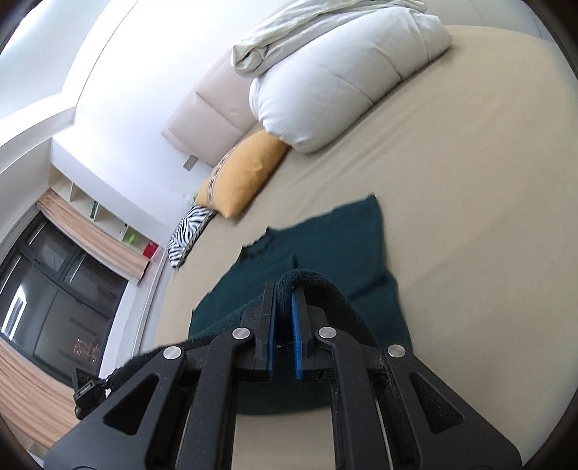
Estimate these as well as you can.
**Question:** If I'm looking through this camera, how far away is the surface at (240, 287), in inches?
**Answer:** 18.7 inches

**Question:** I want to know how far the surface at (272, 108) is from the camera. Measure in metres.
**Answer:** 0.495 metres

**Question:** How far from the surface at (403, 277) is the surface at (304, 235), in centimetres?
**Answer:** 21.4 centimetres

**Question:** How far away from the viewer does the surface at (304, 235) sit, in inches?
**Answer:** 16.4 inches

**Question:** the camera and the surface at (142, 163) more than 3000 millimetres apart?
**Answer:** no

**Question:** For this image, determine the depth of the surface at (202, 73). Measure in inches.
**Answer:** 56.2 inches

